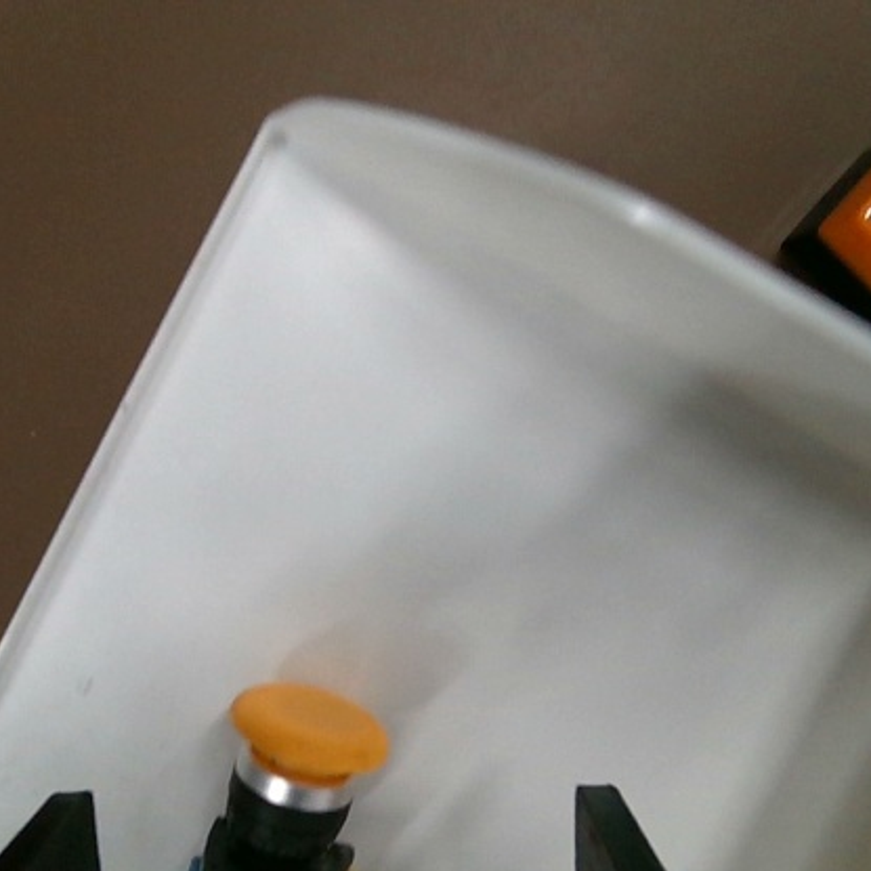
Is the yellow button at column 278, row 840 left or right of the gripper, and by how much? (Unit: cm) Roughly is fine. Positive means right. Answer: -2
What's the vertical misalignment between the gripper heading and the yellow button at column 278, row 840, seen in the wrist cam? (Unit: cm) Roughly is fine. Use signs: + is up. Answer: -3
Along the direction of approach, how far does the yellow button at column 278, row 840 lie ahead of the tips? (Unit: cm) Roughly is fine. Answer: 4
